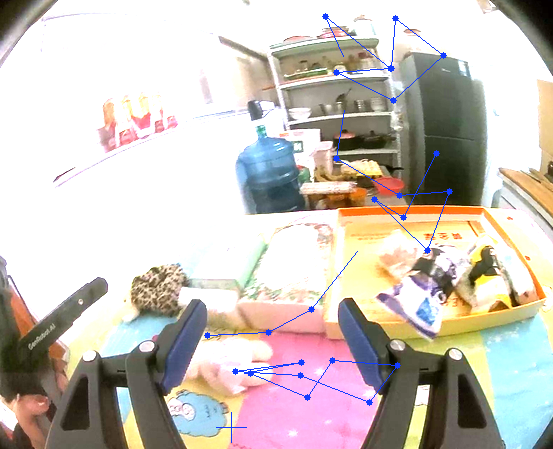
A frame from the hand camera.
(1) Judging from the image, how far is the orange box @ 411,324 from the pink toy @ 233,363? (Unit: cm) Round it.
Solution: 16cm
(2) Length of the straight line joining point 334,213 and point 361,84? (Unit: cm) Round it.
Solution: 197cm
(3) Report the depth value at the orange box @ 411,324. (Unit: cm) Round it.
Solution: 15cm
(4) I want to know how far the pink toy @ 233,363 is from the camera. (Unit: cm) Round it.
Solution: 17cm
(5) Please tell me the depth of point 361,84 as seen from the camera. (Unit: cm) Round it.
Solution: 168cm
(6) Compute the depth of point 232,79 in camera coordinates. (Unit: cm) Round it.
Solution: 134cm
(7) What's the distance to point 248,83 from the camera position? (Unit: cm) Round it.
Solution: 157cm
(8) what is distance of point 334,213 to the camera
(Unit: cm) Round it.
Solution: 43cm
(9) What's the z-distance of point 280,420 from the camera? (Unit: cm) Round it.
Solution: 13cm
